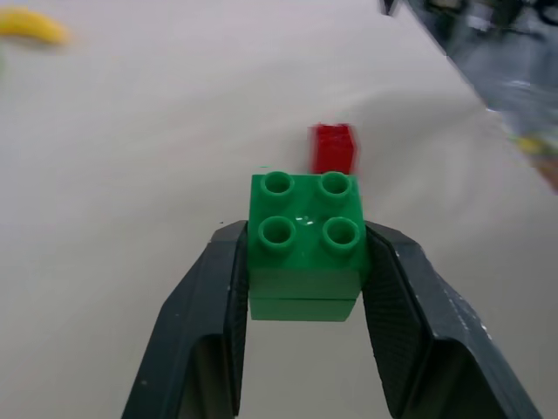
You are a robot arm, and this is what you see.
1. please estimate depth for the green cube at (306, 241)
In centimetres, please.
8.9 cm.
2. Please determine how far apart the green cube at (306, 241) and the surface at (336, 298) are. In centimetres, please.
2.2 cm.
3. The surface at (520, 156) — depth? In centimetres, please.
29.4 cm.
